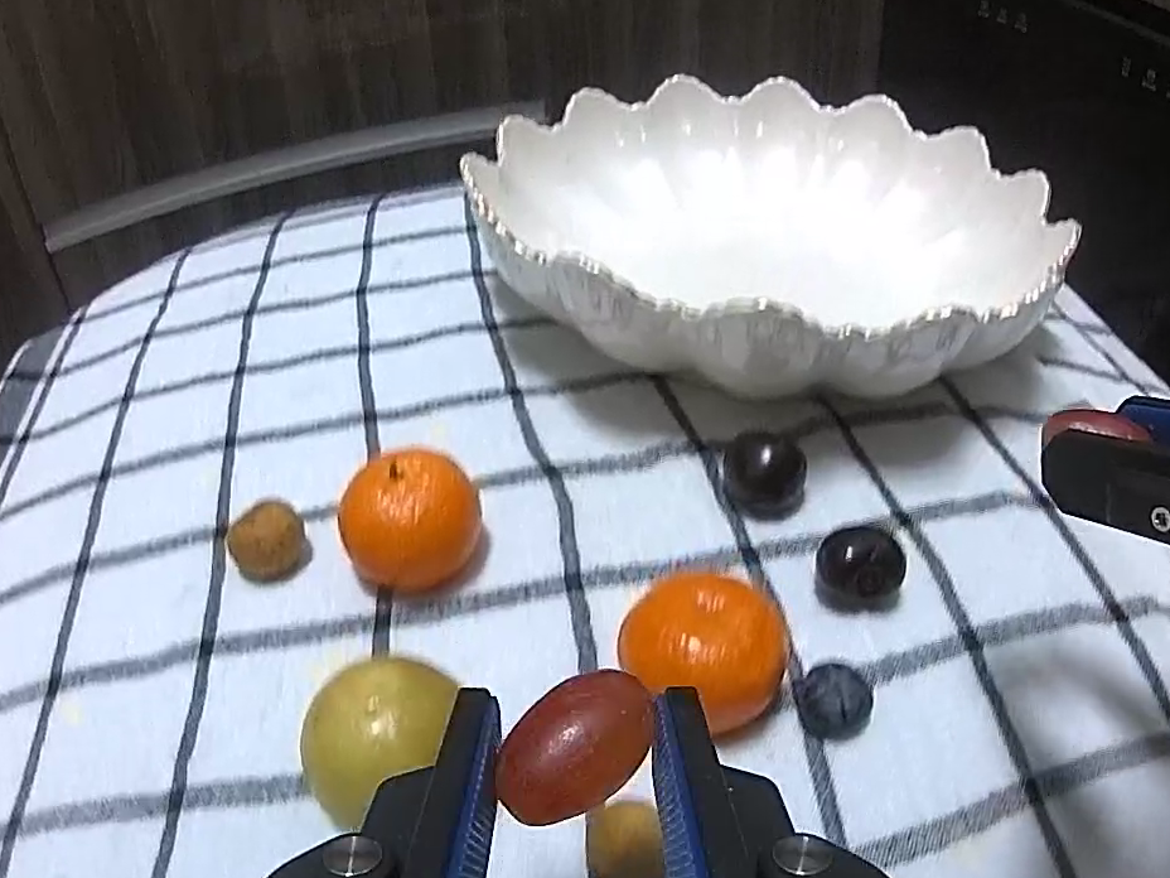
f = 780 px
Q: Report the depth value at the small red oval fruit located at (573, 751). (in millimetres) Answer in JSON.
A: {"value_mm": 110}
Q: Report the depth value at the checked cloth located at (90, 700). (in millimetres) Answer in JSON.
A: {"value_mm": 215}
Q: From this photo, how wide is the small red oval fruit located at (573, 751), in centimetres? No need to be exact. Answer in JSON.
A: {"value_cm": 2}
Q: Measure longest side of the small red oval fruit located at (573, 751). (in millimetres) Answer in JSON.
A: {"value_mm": 28}
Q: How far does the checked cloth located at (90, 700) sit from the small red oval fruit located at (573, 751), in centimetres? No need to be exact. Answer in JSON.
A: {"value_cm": 19}
